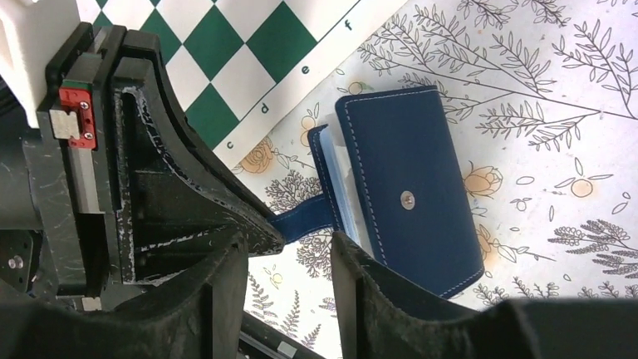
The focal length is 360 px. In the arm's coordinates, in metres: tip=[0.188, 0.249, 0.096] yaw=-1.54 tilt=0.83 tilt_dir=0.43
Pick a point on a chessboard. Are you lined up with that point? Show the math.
Chessboard: at (254, 44)
Going straight down, the gripper lands at: (327, 218)
Gap right in the picture ≈ -0.062 m
Gap up in the picture ≈ 0.108 m
Picture right, in the arm's axes = (cos(yaw), sin(yaw)) = (cos(-1.54), sin(-1.54)) = (0.031, -1.000)
Picture up, in the arm's axes = (-sin(yaw), cos(yaw)) = (1.000, 0.031)
Move = gap right * picture right + gap up * picture up = -0.062 * (0.031, -1.000) + 0.108 * (1.000, 0.031) = (0.106, 0.065) m
New position = tip + move = (0.188, 0.249) + (0.106, 0.065) = (0.294, 0.314) m
Distance to move = sqrt(0.106^2 + 0.065^2) = 0.124 m
Lined up (within 0.02 m)? 0.124 >= 0.02, so no
